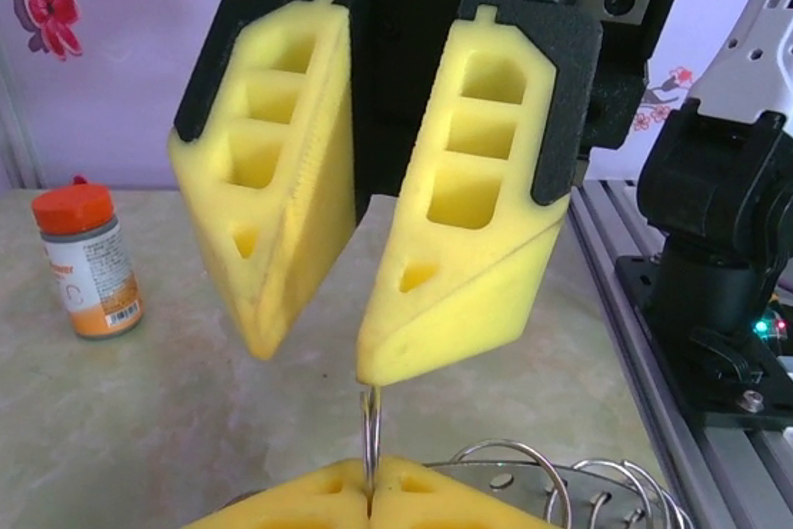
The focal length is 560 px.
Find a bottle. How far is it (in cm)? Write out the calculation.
Location: (75, 216)
Edge pixels: (65, 186), (115, 334)
Apparent span = √((115 − 65)² + (334 − 186)²) = 156 px
Actual span ≈ 11.4 cm
Depth = focal length × actual span / apparent span = 560 × 11.4 / 156 = 40.9 cm
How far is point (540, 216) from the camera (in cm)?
8.6
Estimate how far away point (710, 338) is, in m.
0.356
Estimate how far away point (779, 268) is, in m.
0.335
